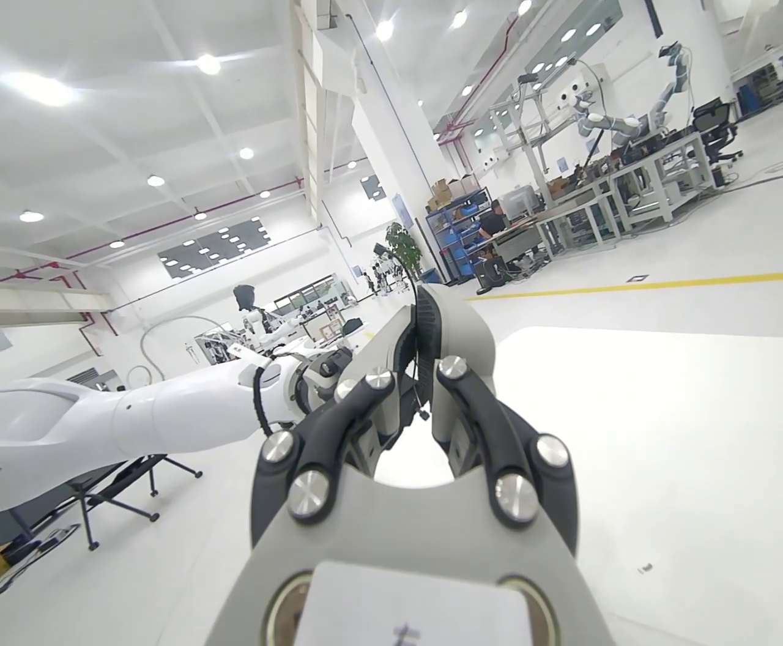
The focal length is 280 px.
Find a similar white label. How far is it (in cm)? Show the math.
Location: (415, 606)
Opposite edges: (304, 604), (526, 604)
Size in the image = 526 - 304 = 222 px
True size ≈ 3.6 cm
Distance from the camera = focal length × true size / size in the image = 280 × 3.6 / 222 = 4.5 cm
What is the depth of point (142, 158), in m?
4.50
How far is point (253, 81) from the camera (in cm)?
431.0
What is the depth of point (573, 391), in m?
0.46
